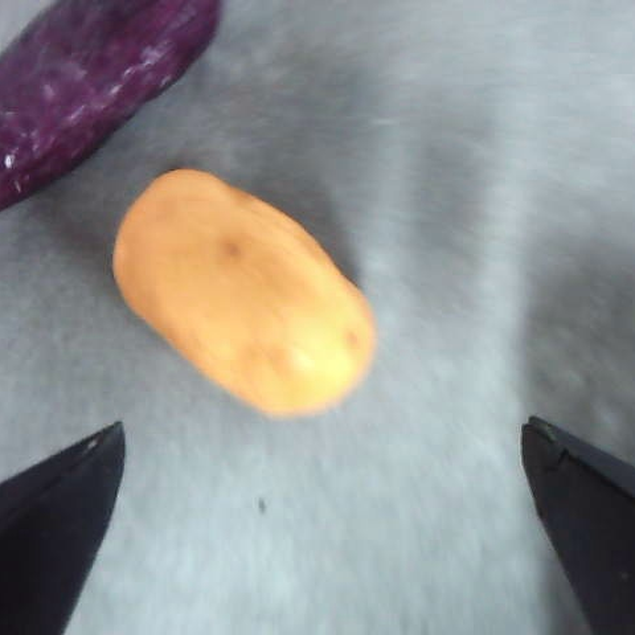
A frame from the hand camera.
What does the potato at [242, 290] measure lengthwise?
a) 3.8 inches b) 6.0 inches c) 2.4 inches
a) 3.8 inches
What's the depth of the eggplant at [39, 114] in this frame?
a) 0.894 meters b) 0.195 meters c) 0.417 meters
b) 0.195 meters
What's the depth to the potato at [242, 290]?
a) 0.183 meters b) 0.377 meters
a) 0.183 meters
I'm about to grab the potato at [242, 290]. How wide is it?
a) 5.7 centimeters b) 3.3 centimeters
a) 5.7 centimeters
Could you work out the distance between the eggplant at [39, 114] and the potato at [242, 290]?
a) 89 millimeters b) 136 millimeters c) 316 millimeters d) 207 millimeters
a) 89 millimeters
